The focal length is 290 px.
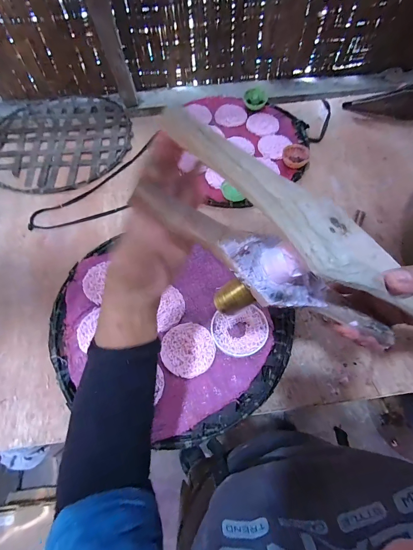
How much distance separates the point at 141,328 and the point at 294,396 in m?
0.29

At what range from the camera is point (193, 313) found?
1.510 feet

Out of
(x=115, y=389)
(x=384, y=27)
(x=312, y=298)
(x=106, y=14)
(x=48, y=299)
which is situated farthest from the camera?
(x=384, y=27)

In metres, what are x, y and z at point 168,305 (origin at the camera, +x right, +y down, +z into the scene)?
(-0.062, 0.050, 0.463)

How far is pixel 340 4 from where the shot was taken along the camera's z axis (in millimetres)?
685

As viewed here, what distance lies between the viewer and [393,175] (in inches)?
25.72

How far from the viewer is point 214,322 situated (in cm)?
45.1

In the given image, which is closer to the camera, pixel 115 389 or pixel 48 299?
pixel 115 389

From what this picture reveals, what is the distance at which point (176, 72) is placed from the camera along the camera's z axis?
2.617ft

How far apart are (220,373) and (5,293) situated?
403 mm

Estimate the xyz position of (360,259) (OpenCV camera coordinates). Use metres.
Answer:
(0.110, -0.011, 0.204)

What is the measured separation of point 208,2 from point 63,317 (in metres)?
0.79

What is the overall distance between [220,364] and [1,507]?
3.419ft

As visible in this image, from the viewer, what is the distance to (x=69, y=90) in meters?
0.79

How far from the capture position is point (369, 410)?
117.8 centimetres

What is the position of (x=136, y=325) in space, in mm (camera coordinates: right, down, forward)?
(-67, 48, 272)

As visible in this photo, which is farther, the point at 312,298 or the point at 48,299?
the point at 48,299

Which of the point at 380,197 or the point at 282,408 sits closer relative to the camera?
the point at 282,408

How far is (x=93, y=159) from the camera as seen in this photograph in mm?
661

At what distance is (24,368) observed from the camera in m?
0.45

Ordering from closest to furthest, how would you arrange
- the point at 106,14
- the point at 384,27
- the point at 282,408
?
1. the point at 282,408
2. the point at 106,14
3. the point at 384,27

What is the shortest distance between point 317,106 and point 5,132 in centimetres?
78.8

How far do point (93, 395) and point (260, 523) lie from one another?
18.2 centimetres
